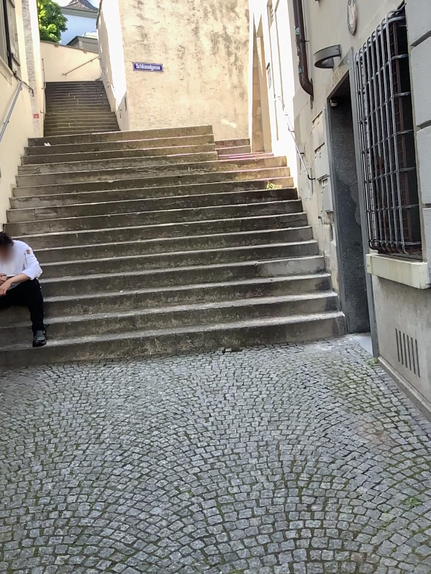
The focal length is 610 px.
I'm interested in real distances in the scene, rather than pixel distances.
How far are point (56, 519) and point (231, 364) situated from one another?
2.33m

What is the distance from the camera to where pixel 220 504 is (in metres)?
2.81

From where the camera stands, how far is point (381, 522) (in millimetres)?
2556

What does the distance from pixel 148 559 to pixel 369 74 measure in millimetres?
2892

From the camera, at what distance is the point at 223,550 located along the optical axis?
2472mm

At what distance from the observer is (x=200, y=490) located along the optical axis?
2.95 m

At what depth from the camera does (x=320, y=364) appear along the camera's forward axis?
15.4 ft

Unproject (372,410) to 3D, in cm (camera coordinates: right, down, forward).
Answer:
(93, 73, 370)

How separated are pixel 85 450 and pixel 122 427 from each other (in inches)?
13.4

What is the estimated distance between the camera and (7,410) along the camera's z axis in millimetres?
4218

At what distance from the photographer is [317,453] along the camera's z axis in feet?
10.6

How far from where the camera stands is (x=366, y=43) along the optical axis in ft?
12.1

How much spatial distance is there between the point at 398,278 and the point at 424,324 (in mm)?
368

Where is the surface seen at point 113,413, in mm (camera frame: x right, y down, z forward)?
(-662, 821, 4043)

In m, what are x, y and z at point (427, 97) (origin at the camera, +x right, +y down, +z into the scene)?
(1.01, -0.90, 2.90)

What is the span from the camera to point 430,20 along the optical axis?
2.76 m
